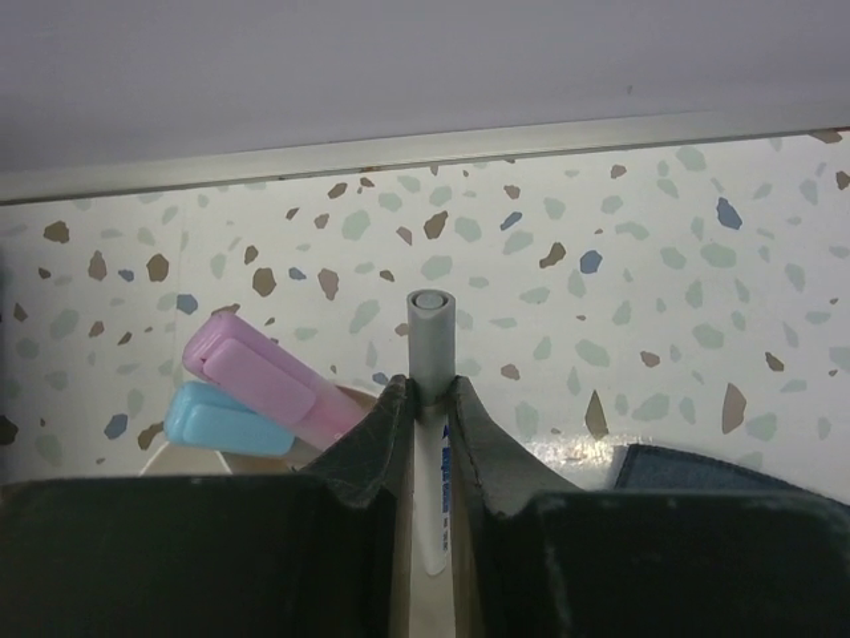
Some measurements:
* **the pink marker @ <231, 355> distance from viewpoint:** 0.167 m.
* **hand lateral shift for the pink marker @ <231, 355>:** 0.064 m to the left.
